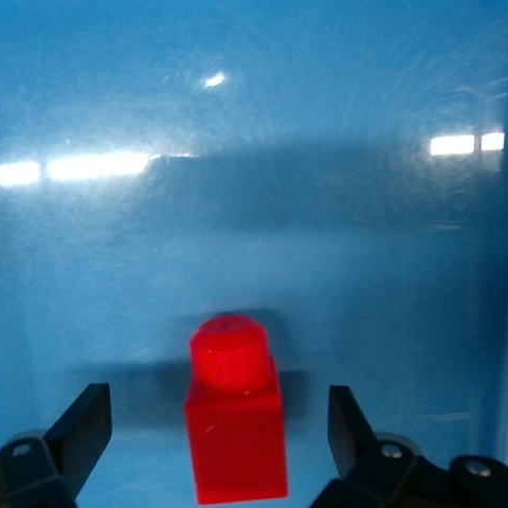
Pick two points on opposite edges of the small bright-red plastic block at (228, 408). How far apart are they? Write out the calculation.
Physical size ≈ 3.1 cm
Endpoints: (185, 413), (282, 404)
Size in the image = √((282 - 185)² + (413 - 404)²) = 97 px
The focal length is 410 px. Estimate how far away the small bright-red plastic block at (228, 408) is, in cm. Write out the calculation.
Depth = focal length · physical size / size in the image = 410 · 3.1 / 97 = 13.1 cm
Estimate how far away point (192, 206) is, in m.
0.147
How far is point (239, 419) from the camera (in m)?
0.129
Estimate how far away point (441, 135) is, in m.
0.143
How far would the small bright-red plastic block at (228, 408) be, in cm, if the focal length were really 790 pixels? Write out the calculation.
Depth = focal length · physical size / size in the image = 790 · 3.1 / 97 = 25.2 cm
